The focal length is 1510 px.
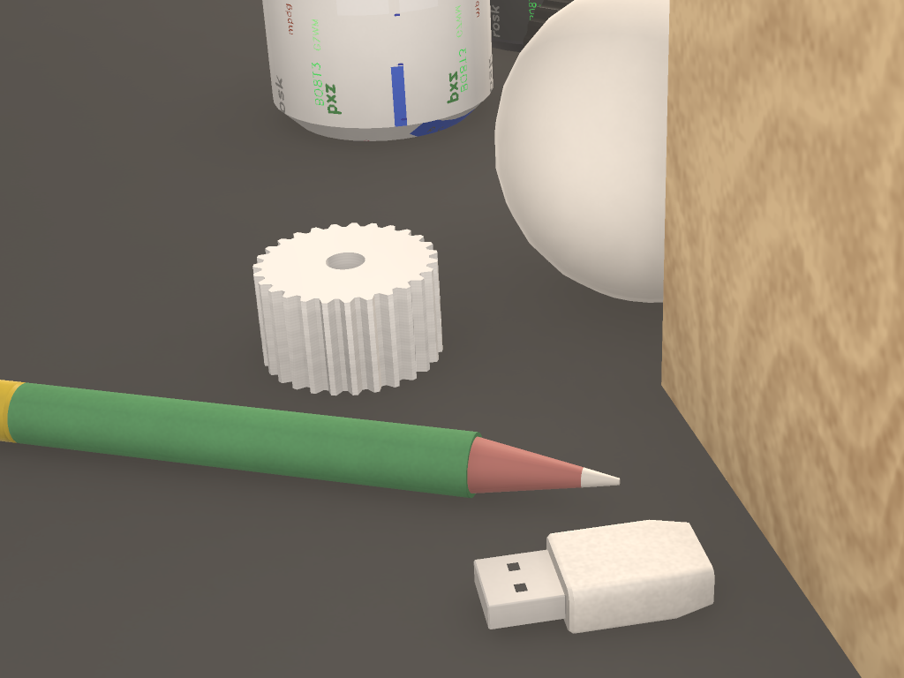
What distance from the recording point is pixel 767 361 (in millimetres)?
234

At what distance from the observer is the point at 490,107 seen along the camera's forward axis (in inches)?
17.03

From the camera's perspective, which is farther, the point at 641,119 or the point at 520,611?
the point at 641,119

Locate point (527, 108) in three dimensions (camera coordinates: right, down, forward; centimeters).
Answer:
(1.5, -4.5, 29.4)

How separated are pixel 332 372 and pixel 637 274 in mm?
63

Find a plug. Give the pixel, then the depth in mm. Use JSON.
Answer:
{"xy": [599, 578], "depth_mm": 225}

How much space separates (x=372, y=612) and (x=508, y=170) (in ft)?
0.34

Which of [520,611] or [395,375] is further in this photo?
[395,375]

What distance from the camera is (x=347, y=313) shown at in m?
0.28

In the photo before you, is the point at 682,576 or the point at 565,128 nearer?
the point at 682,576

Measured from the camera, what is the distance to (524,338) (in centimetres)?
31.0

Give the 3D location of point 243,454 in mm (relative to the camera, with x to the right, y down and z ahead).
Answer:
(-37, 20, 264)

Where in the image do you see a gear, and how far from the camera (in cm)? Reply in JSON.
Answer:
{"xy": [349, 308], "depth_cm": 28.4}

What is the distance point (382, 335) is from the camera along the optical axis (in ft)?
0.95

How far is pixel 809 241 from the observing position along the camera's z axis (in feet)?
0.70

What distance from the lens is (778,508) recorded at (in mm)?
239

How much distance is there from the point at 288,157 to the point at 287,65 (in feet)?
0.08

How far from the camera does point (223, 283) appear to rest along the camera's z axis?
33.9cm

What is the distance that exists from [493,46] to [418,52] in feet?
0.28
